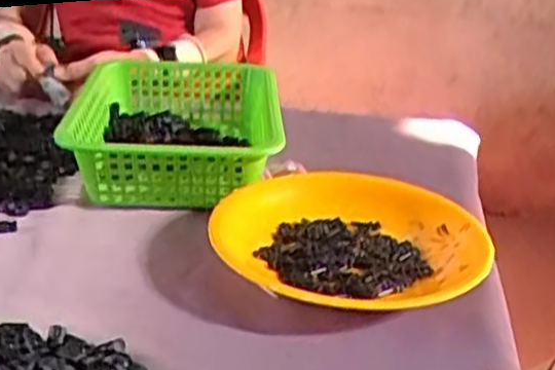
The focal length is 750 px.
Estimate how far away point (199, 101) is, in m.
0.830
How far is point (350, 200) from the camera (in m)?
0.668
